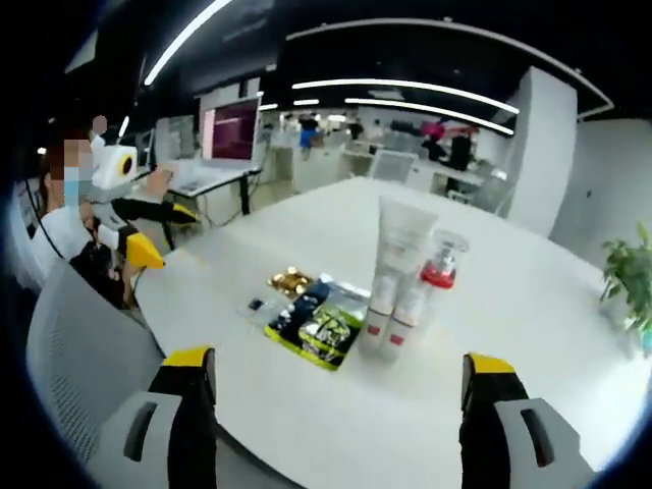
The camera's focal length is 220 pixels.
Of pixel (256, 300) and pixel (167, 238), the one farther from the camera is pixel (167, 238).
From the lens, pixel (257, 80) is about 283.0 centimetres away.
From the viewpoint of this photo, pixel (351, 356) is 25.6 centimetres away.
